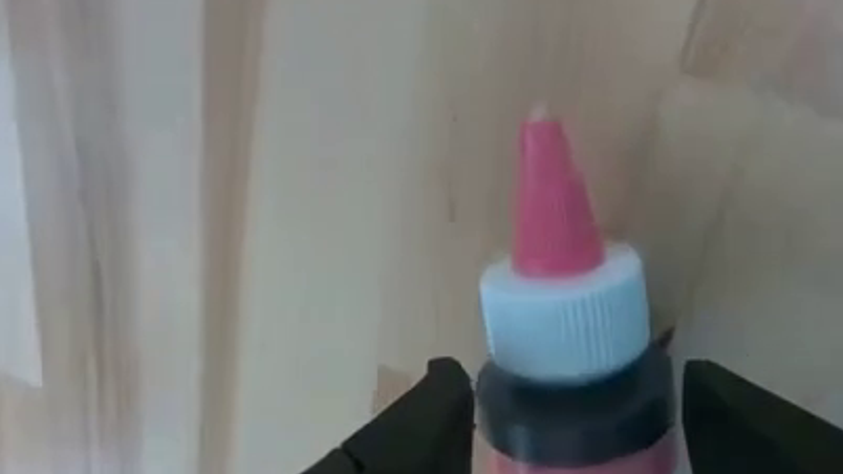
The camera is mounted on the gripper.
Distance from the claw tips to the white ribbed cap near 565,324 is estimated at 1.5 cm.
